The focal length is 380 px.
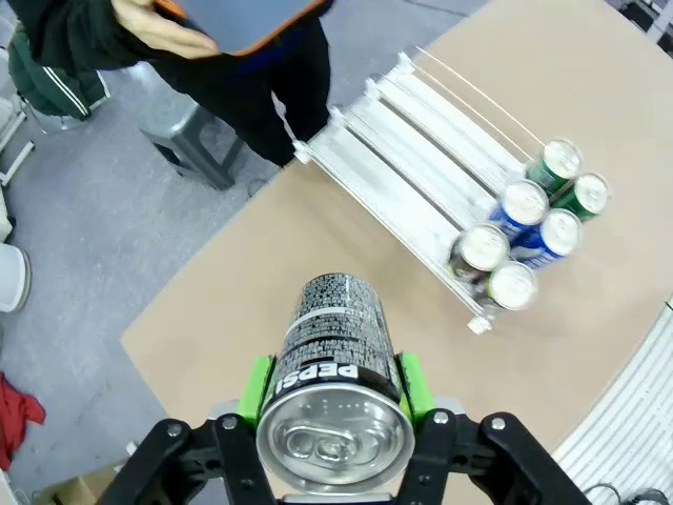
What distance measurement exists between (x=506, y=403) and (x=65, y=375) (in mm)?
1984

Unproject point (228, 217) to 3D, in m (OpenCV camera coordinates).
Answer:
(-0.463, -0.161, 1.554)

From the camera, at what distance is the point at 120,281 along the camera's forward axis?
156.8 centimetres

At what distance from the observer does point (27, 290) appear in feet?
5.354

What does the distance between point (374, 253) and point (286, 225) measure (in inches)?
5.39

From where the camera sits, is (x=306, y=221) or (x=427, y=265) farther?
(x=306, y=221)

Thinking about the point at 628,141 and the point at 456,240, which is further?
the point at 628,141

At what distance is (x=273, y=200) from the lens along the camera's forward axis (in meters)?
0.567

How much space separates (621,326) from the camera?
0.452m

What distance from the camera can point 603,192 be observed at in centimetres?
36.0

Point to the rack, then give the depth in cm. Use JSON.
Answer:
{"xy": [414, 173], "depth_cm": 53.6}

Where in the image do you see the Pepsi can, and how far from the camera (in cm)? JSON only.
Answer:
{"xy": [333, 354], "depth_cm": 11.6}

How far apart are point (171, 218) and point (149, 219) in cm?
12.7

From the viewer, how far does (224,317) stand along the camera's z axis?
54.5 cm

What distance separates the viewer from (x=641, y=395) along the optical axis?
53.2 centimetres

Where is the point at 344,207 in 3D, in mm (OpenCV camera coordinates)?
(9, -69, 548)

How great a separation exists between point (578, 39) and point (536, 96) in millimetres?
204

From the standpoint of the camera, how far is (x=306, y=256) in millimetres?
543
